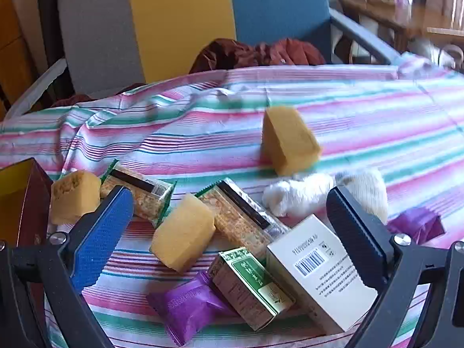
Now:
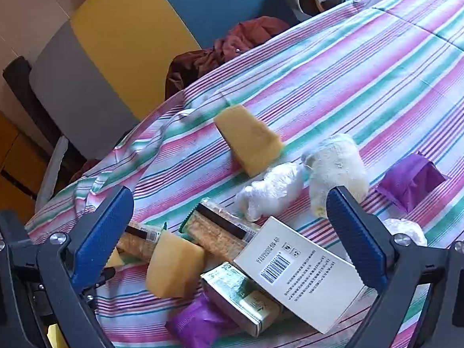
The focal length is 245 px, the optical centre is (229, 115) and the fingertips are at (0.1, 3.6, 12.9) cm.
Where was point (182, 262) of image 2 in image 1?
[200, 234]
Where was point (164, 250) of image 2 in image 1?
[187, 216]
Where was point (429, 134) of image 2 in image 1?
[433, 199]
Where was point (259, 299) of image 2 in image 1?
[276, 291]
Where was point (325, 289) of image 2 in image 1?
[352, 291]
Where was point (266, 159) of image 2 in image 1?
[302, 165]
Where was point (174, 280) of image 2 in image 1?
[186, 251]
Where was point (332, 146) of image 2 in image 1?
[369, 175]
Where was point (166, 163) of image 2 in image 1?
[188, 129]
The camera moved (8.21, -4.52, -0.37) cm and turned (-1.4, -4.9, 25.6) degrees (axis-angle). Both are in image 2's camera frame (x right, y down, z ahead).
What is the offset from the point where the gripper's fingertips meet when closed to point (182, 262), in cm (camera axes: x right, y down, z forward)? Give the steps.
Match in image 1: (200, 234)
Lens distortion: too large to triangulate
Depth ≈ 20.3 cm
Right of the camera ≈ -4.5 cm
Down from the camera ≈ 14.2 cm
Offset = (right, down, depth) − fingertips = (-4.5, 14.2, 20.3) − (0.1, 3.6, 12.9) = (-4.6, 10.6, 7.4) cm
Would closing now pinch that exact spot? no
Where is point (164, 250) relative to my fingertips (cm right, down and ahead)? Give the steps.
Match in image 1: (187, 216)
Lens distortion: too large to triangulate
Depth ≈ 20.6 cm
Right of the camera ≈ -6.3 cm
Down from the camera ≈ 13.1 cm
Offset = (right, down, depth) − fingertips = (-6.3, 13.1, 20.6) − (0.1, 3.6, 12.9) = (-6.4, 9.5, 7.7) cm
Would closing now pinch that exact spot? no
